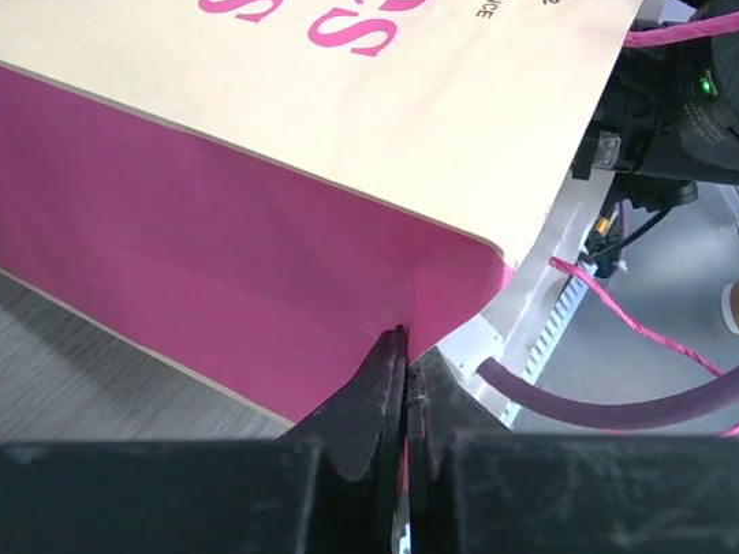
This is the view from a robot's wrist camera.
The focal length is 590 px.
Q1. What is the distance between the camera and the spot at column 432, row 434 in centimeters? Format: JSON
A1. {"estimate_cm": 8.0}

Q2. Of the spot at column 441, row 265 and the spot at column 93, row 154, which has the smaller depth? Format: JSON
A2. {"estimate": "spot at column 441, row 265"}

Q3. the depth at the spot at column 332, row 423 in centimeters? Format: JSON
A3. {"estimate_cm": 8.7}

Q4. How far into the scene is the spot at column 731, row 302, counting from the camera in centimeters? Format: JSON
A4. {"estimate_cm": 66.7}

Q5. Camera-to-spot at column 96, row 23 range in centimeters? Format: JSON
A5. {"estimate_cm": 15.7}

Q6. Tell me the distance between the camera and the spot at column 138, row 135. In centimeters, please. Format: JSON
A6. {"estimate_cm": 14.0}

